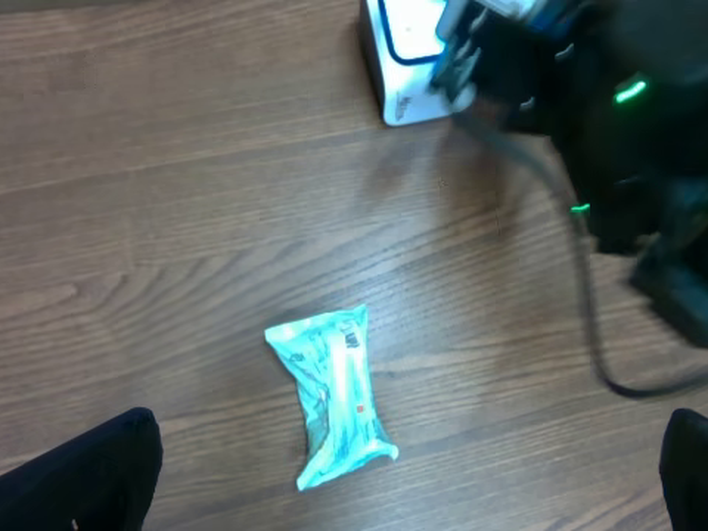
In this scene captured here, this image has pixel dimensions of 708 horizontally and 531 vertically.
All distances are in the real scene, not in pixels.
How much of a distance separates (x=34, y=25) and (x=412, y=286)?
0.412 m

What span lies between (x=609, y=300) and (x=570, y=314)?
44 millimetres

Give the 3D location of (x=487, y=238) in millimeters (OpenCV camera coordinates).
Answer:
(125, -26, 437)

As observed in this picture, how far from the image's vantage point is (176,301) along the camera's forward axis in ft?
1.358

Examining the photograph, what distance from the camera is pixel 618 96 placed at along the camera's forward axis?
193mm

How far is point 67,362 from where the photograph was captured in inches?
15.79

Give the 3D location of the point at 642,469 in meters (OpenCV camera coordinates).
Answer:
(0.258, 0.183, 0.401)

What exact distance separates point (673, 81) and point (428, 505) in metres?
0.352

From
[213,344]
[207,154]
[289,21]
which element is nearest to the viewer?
[213,344]

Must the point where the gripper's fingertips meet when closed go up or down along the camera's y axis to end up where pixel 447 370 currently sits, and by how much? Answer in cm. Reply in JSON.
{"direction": "down", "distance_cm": 5.8}

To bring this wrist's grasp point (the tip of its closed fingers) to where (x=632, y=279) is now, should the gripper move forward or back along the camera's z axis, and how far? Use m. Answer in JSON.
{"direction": "forward", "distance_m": 0.141}

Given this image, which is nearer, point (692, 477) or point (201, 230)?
point (692, 477)

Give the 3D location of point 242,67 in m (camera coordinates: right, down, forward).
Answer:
(-0.103, -0.186, 0.460)

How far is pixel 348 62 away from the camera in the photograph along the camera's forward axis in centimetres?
46.7

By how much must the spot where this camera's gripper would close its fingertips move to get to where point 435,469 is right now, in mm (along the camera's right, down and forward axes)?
(60, 137, 300)

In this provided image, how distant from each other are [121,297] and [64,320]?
0.151 feet

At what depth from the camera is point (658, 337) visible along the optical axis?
425 millimetres

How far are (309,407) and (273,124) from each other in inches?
10.00

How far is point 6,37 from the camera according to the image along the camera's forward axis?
0.455 meters

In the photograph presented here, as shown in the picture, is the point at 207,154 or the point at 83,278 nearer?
the point at 83,278

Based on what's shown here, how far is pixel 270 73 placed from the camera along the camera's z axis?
461 mm

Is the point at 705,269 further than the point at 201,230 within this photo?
No

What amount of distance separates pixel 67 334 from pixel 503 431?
1.210 feet

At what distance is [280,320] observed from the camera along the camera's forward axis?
0.414 metres

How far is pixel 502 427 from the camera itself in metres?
0.404

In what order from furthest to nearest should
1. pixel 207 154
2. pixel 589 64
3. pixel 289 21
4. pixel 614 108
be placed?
pixel 289 21 → pixel 207 154 → pixel 589 64 → pixel 614 108

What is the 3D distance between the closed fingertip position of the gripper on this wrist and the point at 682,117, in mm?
178
